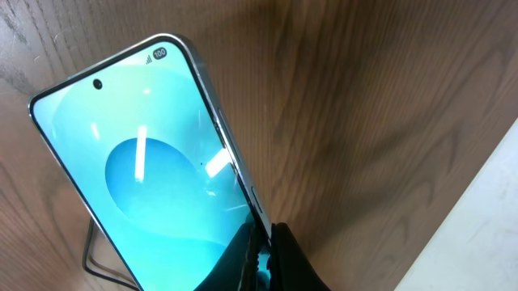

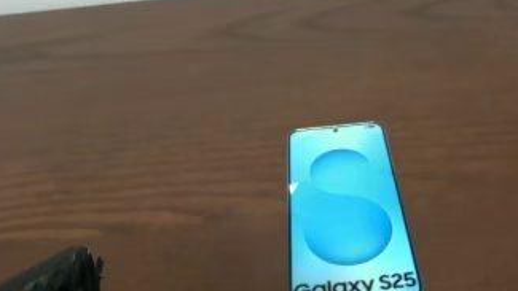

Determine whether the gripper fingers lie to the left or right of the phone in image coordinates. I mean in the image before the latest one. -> right
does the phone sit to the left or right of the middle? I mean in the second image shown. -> right
